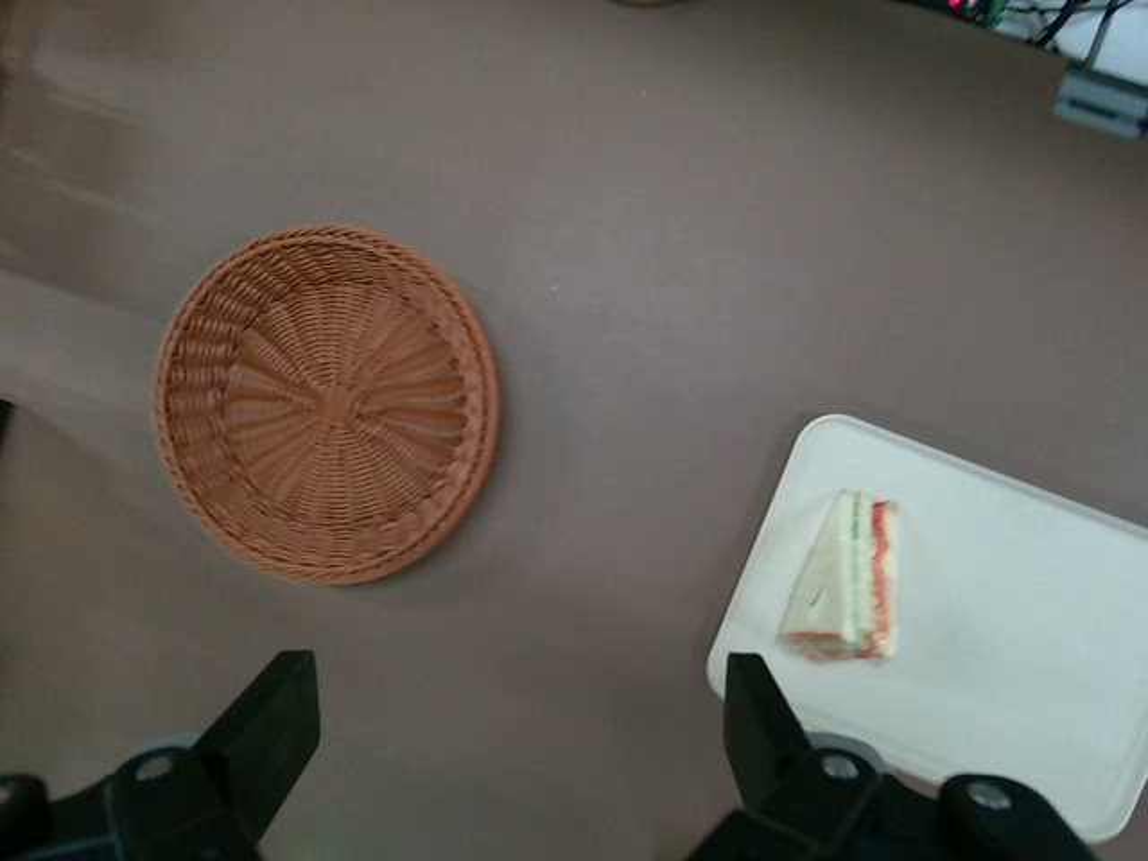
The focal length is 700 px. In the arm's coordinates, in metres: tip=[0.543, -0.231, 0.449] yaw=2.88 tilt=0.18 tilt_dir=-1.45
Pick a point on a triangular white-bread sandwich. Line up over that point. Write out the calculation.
Triangular white-bread sandwich: at (843, 605)
Where the gripper would land: (598, 501)
Error right in the image: about 0.183 m
Error up in the image: about -0.070 m
Image right, in the arm's axes = (cos(yaw), sin(yaw)) = (cos(2.88), sin(2.88)) = (-0.966, 0.259)
Image up, in the arm's axes = (-sin(yaw), cos(yaw)) = (-0.259, -0.966)
Move = error right * image right + error up * image up = 0.183 * (-0.966, 0.259) + (-0.070) * (-0.259, -0.966) = (-0.159, 0.115) m
Target = tip + move = (0.543, -0.231) + (-0.159, 0.115) = (0.384, -0.116) m
Distance to move = sqrt((-0.159)^2 + 0.115^2) = 0.196 m
Lined up before the move (within 0.02 m)? 0.196 >= 0.02, so no
